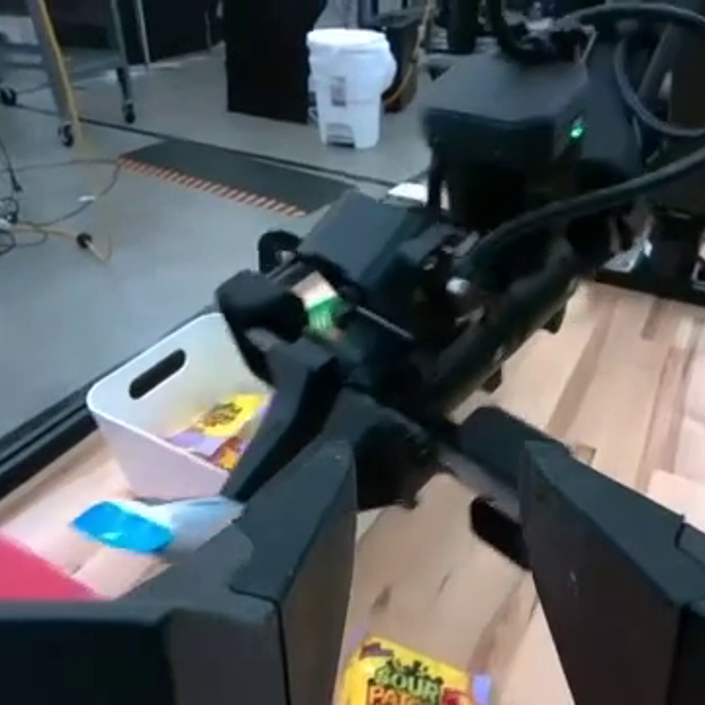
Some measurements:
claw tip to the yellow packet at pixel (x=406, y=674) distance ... 26.7 cm
